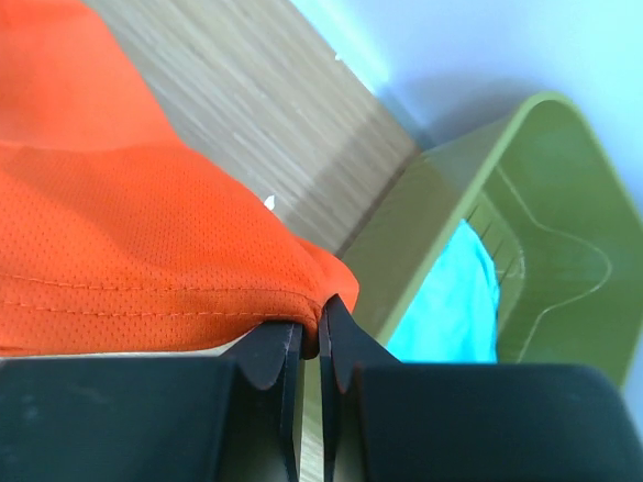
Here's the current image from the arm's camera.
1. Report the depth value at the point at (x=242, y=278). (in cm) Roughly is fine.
12cm, roughly.
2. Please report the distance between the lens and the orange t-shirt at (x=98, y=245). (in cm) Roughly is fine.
Around 13cm.
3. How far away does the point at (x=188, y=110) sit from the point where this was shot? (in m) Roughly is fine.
Maybe 0.37m.
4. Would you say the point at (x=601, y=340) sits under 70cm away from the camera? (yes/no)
Yes
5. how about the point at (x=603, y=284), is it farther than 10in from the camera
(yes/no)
Yes
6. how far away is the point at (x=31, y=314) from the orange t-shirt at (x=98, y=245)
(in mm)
Looks like 25mm.
